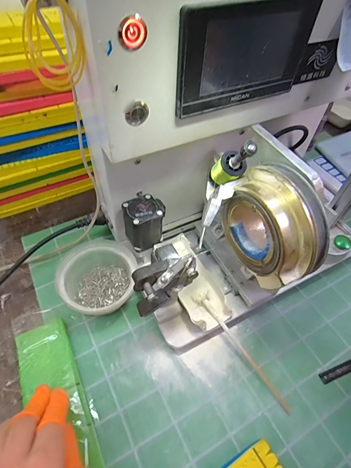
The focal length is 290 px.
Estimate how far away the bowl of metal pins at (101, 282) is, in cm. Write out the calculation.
Edges: (55, 281), (134, 282)
Physical size ≈ 10.6 cm
Size in the image = √((134 − 55)² + (282 − 281)²) = 79 px
Distance from the camera = focal length × physical size ÷ size in the image = 290 × 10.6 ÷ 79 = 38.9 cm
